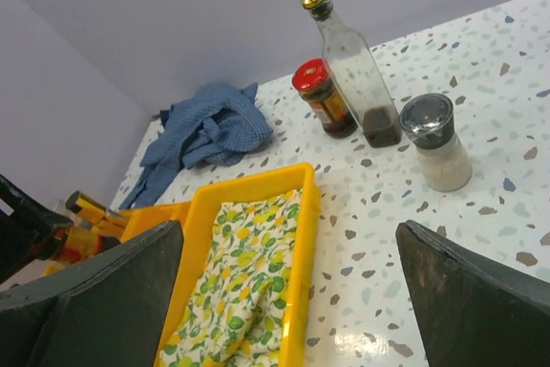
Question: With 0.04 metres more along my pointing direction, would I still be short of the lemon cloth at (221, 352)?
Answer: yes

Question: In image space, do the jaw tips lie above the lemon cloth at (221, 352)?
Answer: yes

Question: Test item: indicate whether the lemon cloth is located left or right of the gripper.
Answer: left

